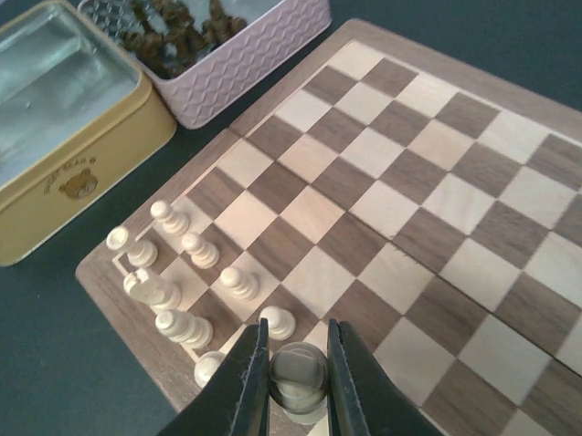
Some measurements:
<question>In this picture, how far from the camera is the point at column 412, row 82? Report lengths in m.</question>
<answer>0.252 meters.</answer>
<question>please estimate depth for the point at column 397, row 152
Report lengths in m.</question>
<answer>0.228 meters.</answer>
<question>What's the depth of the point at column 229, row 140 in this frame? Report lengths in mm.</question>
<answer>255 millimeters.</answer>
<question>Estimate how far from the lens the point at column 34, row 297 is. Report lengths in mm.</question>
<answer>252 millimeters.</answer>
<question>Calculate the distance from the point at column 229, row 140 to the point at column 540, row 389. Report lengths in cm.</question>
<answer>22.5 centimeters.</answer>
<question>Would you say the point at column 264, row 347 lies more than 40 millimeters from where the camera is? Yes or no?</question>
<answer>Yes.</answer>
